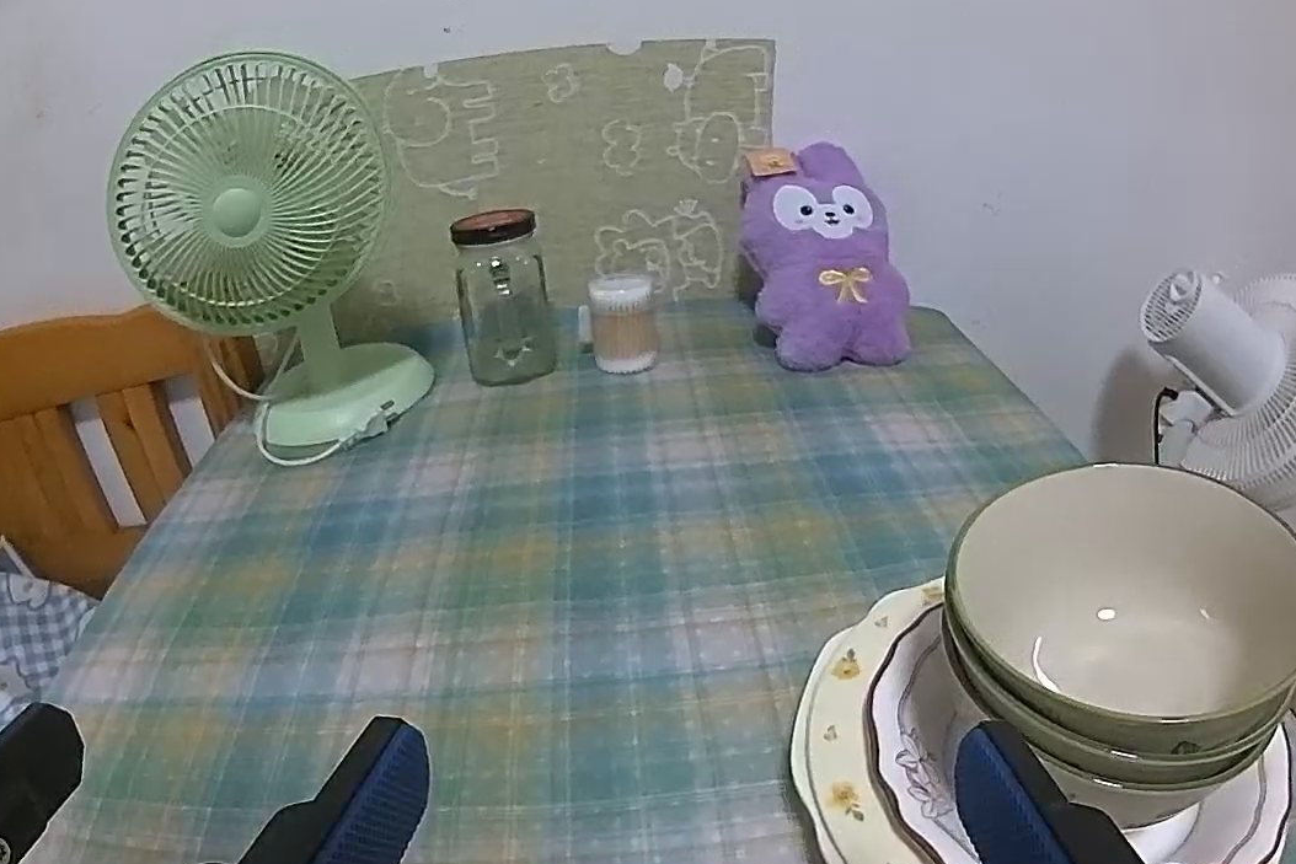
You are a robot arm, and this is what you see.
Q1. If something struck the white fan on its right as seen in the photo, would the white fan move toward the middle or the edge of the frame?
1: the edge
2: the middle
A1. 2

Q2. When passing the purple plush rabbit over to the white fan, does the object travel rightward in the photo?
1: no
2: yes
A2. 2

Q3. Suppose the beige bowl at (1141, 605) and a cup placed at the exact middle of the image trade positions. Which way does the beige bowl at (1141, 605) travel, left or right?
1: right
2: left
A3. 2

Q4. If both sat the same distance from one lamp, which of the small white container at (616, 316) or the purple plush rabbit would cast the larger shadow?
1: the small white container
2: the purple plush rabbit
A4. 2

Q5. Which side of the beige bowl at (1141, 605) would you tap to send it away from the middle of the picture, right or left?
1: left
2: right
A5. 1

